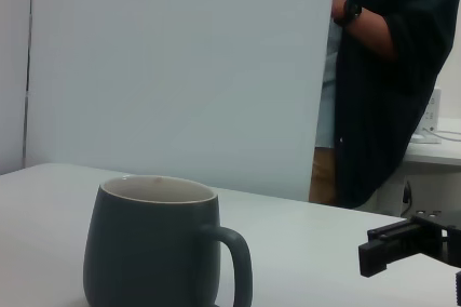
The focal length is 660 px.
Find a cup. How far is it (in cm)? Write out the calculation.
Position in the image: (151, 267)
Edge pixels: (85, 255), (249, 255)
Size in pixels = 249 - 85 = 164 px
Real size ~ 11.1 cm
Distance from the camera = focal length * real size / size in pixels = 660 * 11.1 / 164 = 44.7 cm
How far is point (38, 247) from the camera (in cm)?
57.3
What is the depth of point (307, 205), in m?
0.793
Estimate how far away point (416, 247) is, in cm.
41.2
